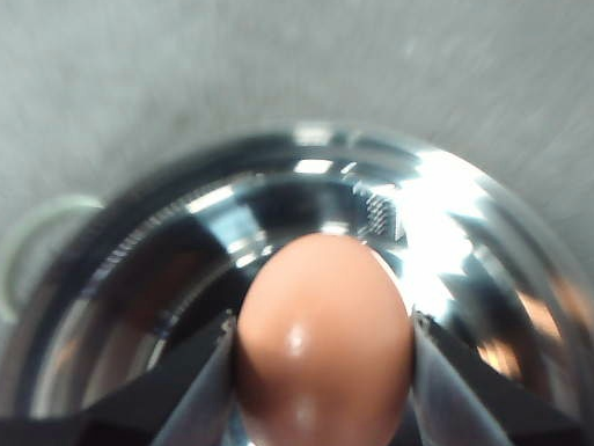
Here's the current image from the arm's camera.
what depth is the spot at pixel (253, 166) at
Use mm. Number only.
229
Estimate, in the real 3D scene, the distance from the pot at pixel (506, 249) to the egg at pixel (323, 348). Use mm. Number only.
123
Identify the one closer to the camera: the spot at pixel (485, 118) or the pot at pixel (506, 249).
pot at pixel (506, 249)
